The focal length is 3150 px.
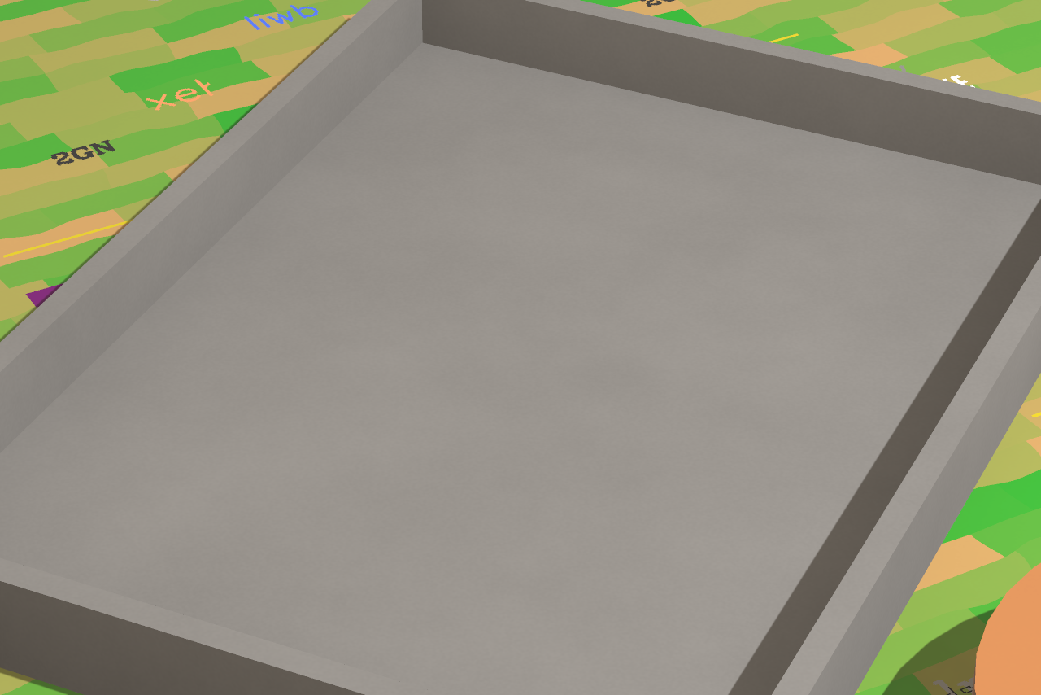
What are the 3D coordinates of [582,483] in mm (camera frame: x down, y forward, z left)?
(27, 623, -12)

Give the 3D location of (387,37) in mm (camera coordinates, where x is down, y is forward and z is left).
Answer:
(-74, 754, 32)

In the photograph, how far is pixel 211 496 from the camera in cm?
61.8

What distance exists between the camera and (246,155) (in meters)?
0.699

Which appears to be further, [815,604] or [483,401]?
[483,401]

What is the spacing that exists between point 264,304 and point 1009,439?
161mm

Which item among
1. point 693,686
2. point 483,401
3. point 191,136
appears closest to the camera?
point 693,686

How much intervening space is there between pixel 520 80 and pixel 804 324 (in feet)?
0.400

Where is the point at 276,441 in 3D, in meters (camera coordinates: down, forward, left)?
(0.019, 0.634, 0.049)

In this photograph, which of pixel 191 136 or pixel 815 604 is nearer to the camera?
pixel 815 604

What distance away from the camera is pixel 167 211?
67.2 cm

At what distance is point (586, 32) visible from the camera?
751 millimetres

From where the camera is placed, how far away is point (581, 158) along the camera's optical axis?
0.728 m

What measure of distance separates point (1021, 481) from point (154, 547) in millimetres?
173

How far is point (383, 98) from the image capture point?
0.750 m

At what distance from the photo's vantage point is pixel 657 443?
0.634 metres

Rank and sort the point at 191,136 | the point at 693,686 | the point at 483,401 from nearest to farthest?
the point at 693,686, the point at 483,401, the point at 191,136

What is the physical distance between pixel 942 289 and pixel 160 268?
169mm

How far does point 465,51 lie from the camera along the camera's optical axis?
2.524 feet

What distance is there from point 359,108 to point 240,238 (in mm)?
63

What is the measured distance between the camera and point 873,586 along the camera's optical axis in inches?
22.33

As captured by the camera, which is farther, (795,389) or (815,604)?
(795,389)

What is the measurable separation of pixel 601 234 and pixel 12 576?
184 mm
